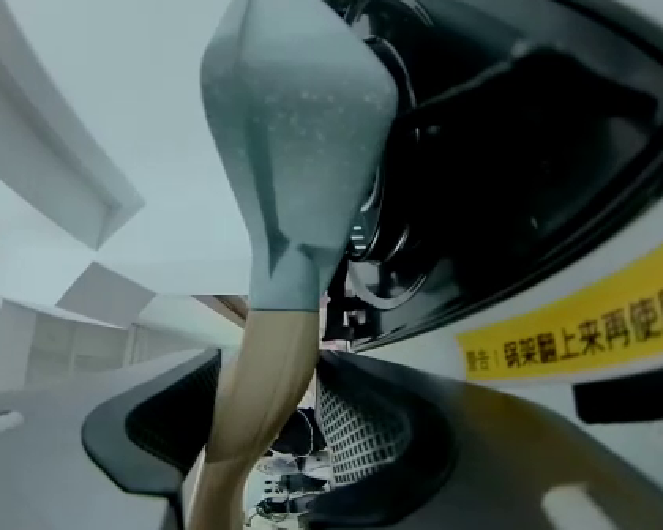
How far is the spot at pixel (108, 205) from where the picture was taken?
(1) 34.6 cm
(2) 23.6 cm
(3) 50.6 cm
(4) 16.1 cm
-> 3
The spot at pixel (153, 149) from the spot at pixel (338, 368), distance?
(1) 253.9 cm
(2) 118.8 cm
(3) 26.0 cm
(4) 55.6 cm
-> 4
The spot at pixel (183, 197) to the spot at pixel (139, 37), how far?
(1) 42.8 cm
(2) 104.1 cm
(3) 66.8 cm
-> 1
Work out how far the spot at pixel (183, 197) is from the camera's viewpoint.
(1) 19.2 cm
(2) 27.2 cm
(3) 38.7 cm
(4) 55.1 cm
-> 4
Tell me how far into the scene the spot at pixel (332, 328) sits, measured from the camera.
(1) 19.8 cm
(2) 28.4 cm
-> 1
